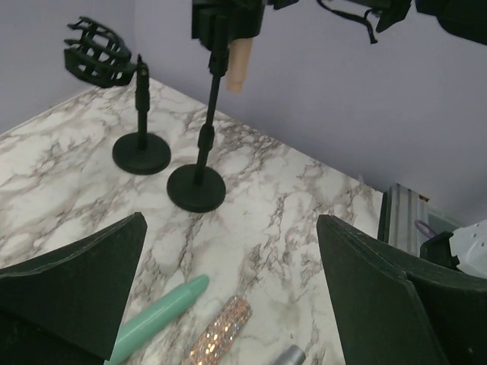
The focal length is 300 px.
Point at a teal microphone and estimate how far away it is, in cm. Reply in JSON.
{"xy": [151, 321], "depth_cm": 36.8}
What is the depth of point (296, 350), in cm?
39.6
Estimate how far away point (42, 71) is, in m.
0.557
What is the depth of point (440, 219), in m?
0.689
